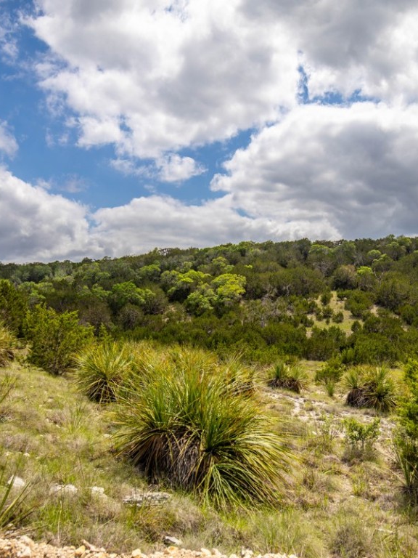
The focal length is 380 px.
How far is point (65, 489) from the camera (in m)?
4.215
